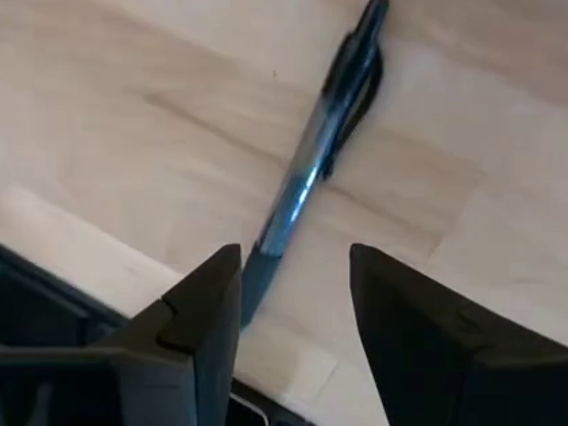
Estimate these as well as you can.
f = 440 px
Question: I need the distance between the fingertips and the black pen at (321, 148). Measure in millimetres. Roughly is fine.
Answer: 39

